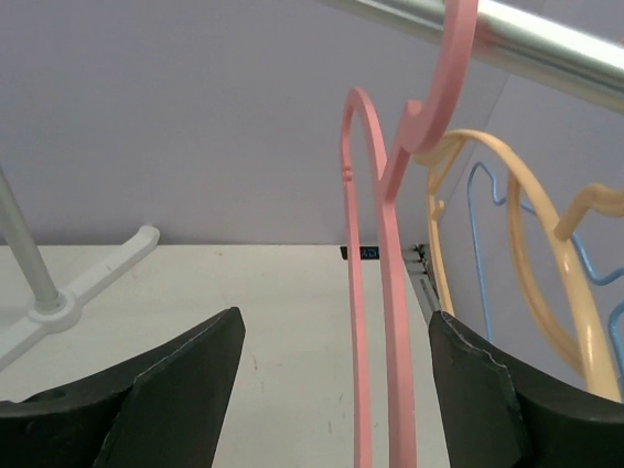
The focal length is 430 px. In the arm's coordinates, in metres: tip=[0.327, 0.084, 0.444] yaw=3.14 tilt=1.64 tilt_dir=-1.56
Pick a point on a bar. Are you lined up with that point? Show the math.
Bar: pixel (609, 74)
Going straight down, the gripper lands: below the image
Offset right in the image ≈ 0.084 m
Offset up in the image ≈ 0.063 m
Image right, in the arm's axes = (cos(yaw), sin(yaw)) = (cos(3.14), sin(3.14)) = (-1.000, 0.002)
Image up, in the arm's axes = (-sin(yaw), cos(yaw)) = (-0.002, -1.000)
Move = offset right * image right + offset up * image up = 0.084 * (-1.000, 0.002) + 0.063 * (-0.002, -1.000) = (-0.084, -0.063) m
Goal = tip + move = (0.327, 0.084) + (-0.084, -0.063) = (0.243, 0.021) m
Distance to move = sqrt((-0.084)^2 + (-0.063)^2) = 0.105 m
Lined up (within 0.02 m)? 0.105 >= 0.02, so no
